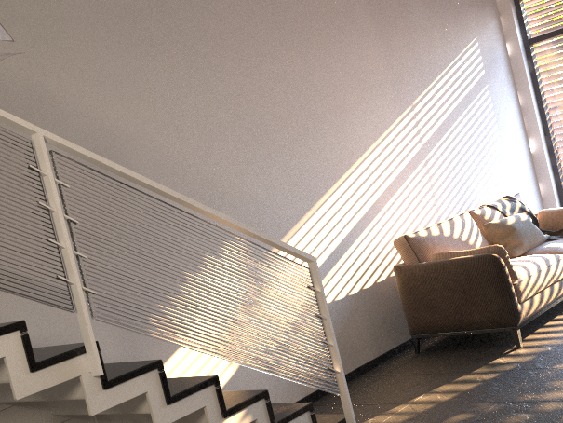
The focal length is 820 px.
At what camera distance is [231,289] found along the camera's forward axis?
3.91 m

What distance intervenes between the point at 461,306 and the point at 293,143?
1671 mm

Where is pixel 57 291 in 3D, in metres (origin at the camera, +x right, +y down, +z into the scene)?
(-0.87, 0.31, 3.22)

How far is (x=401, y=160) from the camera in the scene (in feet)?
22.8

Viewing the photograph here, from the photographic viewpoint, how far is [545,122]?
883 cm

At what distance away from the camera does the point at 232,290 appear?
3.91 metres

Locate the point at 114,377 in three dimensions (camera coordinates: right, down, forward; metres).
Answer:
(-0.69, 0.69, 3.40)

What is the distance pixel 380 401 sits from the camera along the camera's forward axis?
17.2 ft

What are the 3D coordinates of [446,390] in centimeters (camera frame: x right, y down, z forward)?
(102, 111, 509)

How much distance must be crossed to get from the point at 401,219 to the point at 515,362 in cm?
180

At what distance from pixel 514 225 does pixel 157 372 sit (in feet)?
13.6

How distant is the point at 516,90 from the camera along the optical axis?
29.0ft

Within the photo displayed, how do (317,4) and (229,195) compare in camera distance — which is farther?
(317,4)

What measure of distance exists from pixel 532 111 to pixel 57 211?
667 centimetres

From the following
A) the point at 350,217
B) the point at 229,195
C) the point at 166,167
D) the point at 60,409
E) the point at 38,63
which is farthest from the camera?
the point at 350,217

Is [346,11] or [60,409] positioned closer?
[60,409]

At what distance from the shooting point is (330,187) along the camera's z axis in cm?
617

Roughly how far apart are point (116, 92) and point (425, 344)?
3234 millimetres

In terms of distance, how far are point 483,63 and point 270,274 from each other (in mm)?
5077

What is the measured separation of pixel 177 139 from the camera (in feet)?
16.7

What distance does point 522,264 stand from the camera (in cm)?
621

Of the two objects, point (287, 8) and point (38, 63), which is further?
point (287, 8)

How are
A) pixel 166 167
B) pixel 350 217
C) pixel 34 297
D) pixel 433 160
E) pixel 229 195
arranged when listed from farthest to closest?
pixel 433 160 → pixel 350 217 → pixel 229 195 → pixel 166 167 → pixel 34 297
